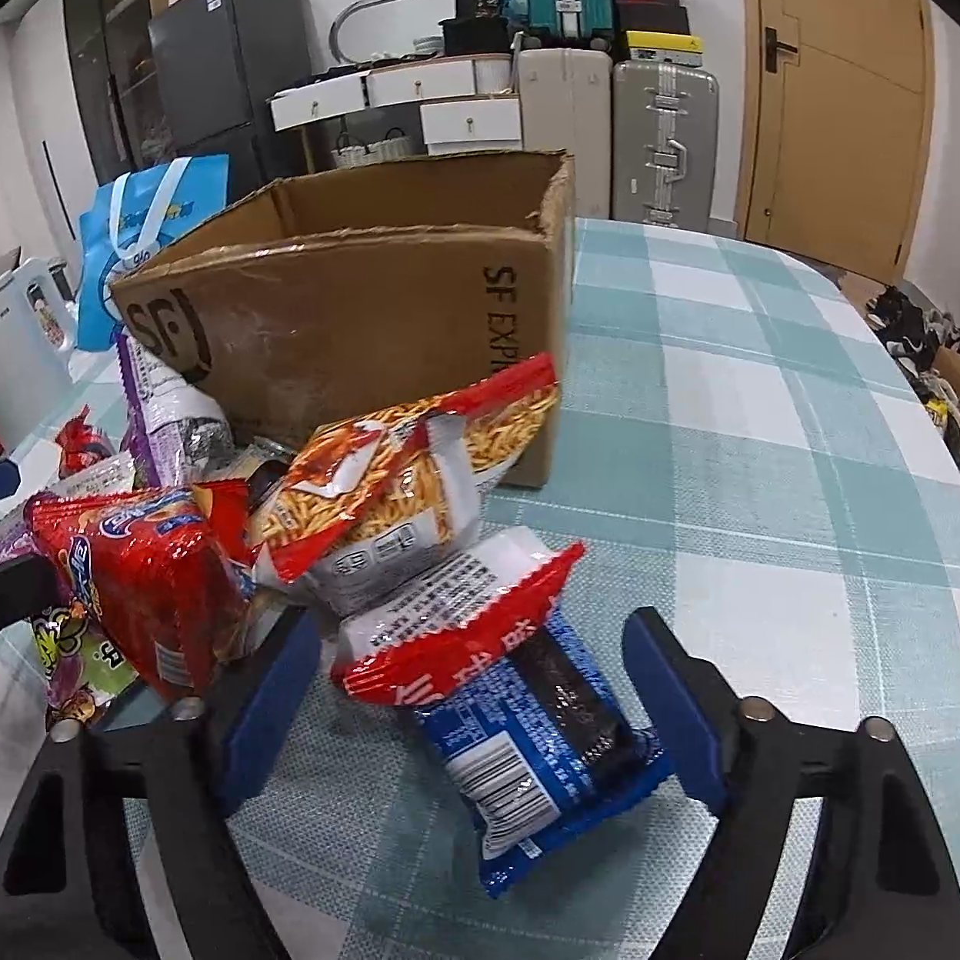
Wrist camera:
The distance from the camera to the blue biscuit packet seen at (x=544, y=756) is 104 mm.
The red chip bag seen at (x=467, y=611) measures 28 mm across.
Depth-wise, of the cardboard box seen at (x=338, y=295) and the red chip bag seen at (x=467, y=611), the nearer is the red chip bag.
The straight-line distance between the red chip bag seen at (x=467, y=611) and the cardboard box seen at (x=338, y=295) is 110 mm.
